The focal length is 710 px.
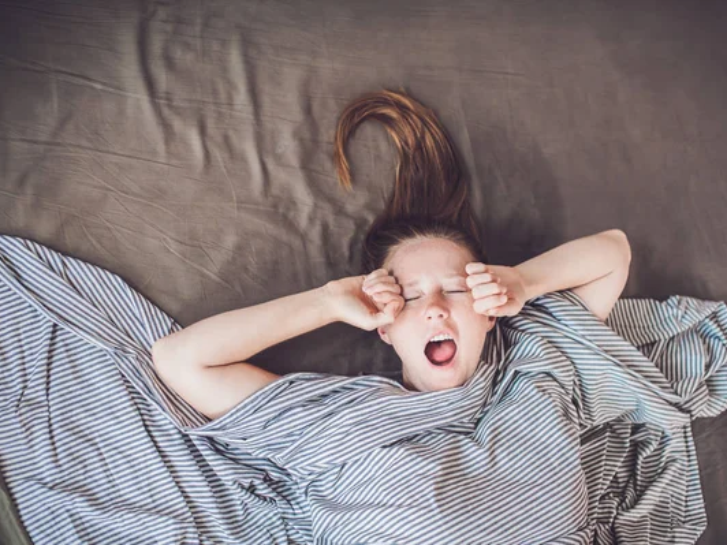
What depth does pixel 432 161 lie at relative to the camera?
4.36 feet

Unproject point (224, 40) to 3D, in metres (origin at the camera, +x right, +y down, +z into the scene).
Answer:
(-0.26, -0.44, 1.35)

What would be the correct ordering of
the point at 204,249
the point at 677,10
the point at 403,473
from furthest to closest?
the point at 677,10 → the point at 204,249 → the point at 403,473

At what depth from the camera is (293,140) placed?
132cm

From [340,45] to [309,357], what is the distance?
2.00 feet

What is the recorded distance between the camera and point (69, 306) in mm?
1161

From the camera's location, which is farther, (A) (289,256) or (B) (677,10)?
(B) (677,10)

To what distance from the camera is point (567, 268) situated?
1218 mm

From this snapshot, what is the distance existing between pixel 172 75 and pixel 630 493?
1.12m

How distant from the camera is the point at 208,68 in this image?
132 centimetres

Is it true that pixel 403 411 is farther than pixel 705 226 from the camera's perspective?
No

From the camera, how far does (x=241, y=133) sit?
4.29 feet

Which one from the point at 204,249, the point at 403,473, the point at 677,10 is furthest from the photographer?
the point at 677,10

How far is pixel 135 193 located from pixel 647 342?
0.97 m

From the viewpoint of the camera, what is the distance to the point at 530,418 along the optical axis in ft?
3.73

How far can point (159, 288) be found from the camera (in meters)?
1.22

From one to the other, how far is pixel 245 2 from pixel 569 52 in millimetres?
669

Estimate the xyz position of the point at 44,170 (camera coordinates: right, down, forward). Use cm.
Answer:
(-56, -18, 124)

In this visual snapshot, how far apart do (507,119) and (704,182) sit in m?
0.42

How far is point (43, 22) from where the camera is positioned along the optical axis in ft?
4.22

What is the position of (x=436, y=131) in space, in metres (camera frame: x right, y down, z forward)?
(0.14, -0.27, 1.36)

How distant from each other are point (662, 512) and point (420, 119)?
0.83 m

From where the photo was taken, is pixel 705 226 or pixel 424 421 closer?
pixel 424 421
